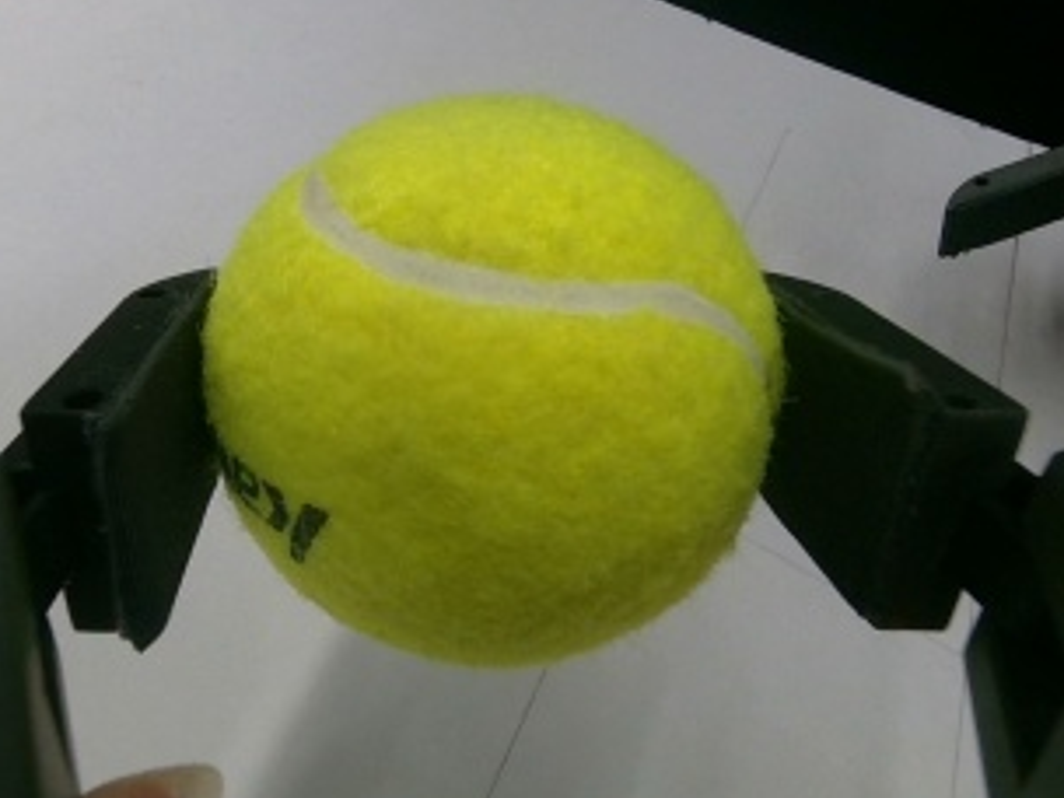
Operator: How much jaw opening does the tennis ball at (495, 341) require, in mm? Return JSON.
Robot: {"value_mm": 65}
